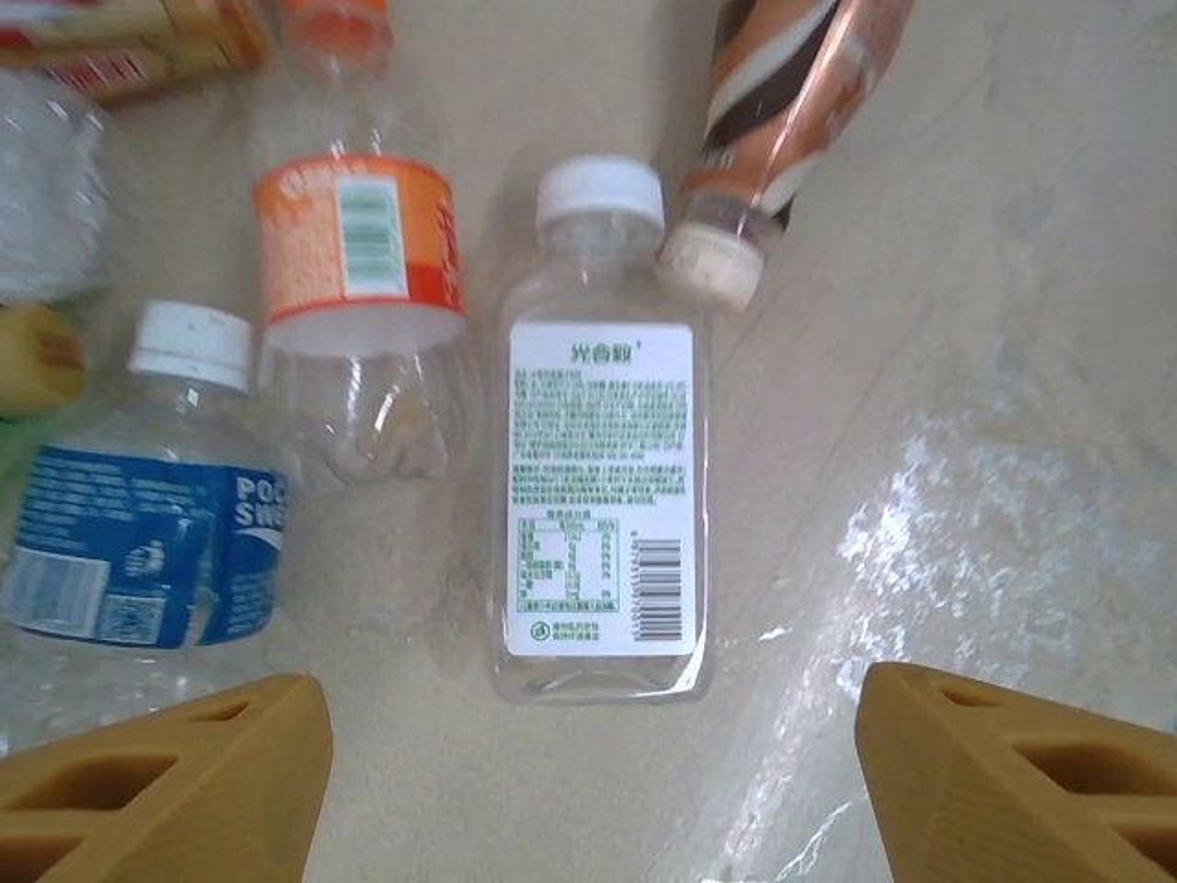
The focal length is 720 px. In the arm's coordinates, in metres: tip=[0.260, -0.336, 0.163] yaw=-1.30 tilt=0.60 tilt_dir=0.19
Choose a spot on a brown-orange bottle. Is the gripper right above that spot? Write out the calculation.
Brown-orange bottle: at (791, 92)
Going straight down, the gripper lands at: (565, 614)
Gap right in the image: about 0.067 m
Gap up in the image: about 0.153 m
Image right, in the arm's axes = (cos(yaw), sin(yaw)) = (cos(-1.30), sin(-1.30)) = (0.267, -0.964)
Image up, in the arm's axes = (-sin(yaw), cos(yaw)) = (0.964, 0.267)
Move = gap right * image right + gap up * image up = 0.067 * (0.267, -0.964) + 0.153 * (0.964, 0.267) = (0.165, -0.024) m
Target = tip + move = (0.260, -0.336) + (0.165, -0.024) = (0.425, -0.360) m
Length of the move = sqrt(0.165^2 + (-0.024)^2) = 0.167 m
Lined up (within 0.02 m)? 0.167 >= 0.02, so no
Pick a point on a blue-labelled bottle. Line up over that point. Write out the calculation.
Blue-labelled bottle: at (148, 534)
Going straight down, the gripper lands at: (565, 614)
Gap right in the image: about -0.102 m
Gap up in the image: about 0.021 m
Image right, in the arm's axes = (cos(yaw), sin(yaw)) = (cos(-1.30), sin(-1.30)) = (0.267, -0.964)
Image up, in the arm's axes = (-sin(yaw), cos(yaw)) = (0.964, 0.267)
Move = gap right * image right + gap up * image up = -0.102 * (0.267, -0.964) + 0.021 * (0.964, 0.267) = (-0.007, 0.104) m
Target = tip + move = (0.260, -0.336) + (-0.007, 0.104) = (0.253, -0.232) m
Length of the move = sqrt((-0.007)^2 + 0.104^2) = 0.104 m
Already lined up (within 0.02 m)? 0.104 >= 0.02, so no
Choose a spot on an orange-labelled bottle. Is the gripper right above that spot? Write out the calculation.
Orange-labelled bottle: at (359, 276)
Going straight down, the gripper lands at: (565, 614)
Gap right in the image: about -0.055 m
Gap up in the image: about 0.088 m
Image right, in the arm's axes = (cos(yaw), sin(yaw)) = (cos(-1.30), sin(-1.30)) = (0.267, -0.964)
Image up, in the arm's axes = (-sin(yaw), cos(yaw)) = (0.964, 0.267)
Move = gap right * image right + gap up * image up = -0.055 * (0.267, -0.964) + 0.088 * (0.964, 0.267) = (0.070, 0.077) m
Target = tip + move = (0.260, -0.336) + (0.070, 0.077) = (0.330, -0.259) m
Length of the move = sqrt(0.070^2 + 0.077^2) = 0.104 m
Lined up (within 0.02 m)? 0.104 >= 0.02, so no
